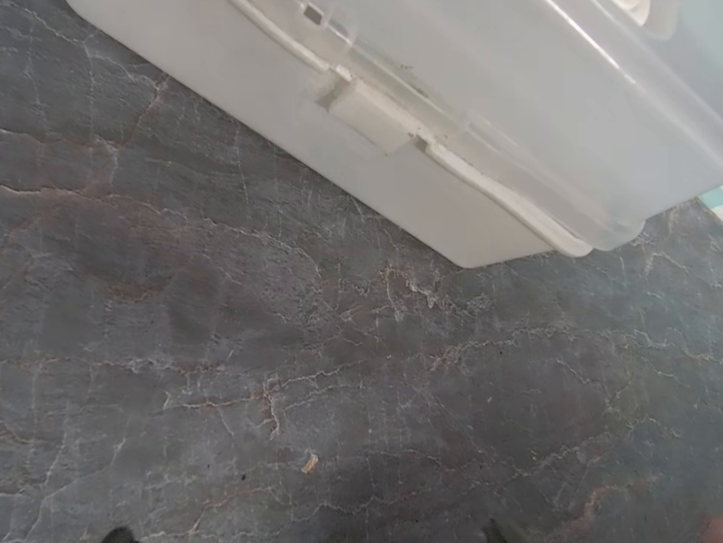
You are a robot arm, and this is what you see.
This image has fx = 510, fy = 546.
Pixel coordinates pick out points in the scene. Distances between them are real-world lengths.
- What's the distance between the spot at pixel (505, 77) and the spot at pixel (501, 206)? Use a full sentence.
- The distance separating the spot at pixel (505, 77) and the spot at pixel (501, 206) is roughly 6.1 cm.
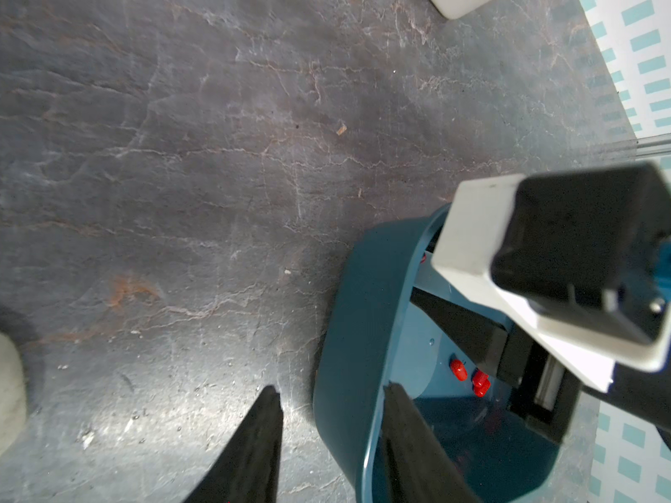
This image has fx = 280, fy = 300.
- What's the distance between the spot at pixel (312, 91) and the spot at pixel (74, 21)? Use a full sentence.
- The distance separating the spot at pixel (312, 91) and the spot at pixel (74, 21) is roughly 10.5 cm.
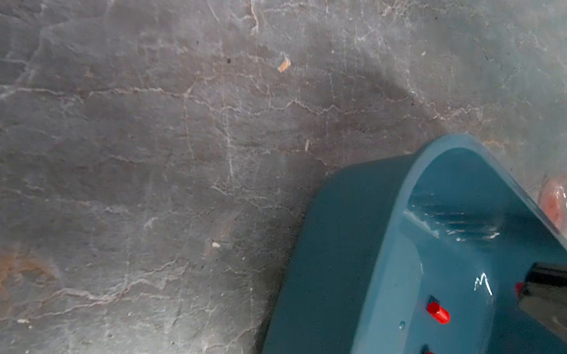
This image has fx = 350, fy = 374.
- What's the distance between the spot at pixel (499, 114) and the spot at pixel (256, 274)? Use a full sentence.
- The distance separating the spot at pixel (499, 114) and the spot at pixel (256, 274) is roughly 26.4 cm.
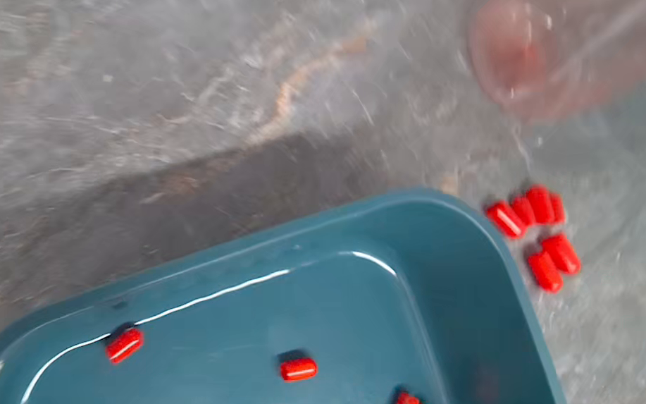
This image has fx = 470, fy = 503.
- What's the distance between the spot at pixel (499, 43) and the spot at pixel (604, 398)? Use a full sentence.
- The distance separating the spot at pixel (499, 43) and the spot at pixel (604, 398) is roughly 21.6 cm.
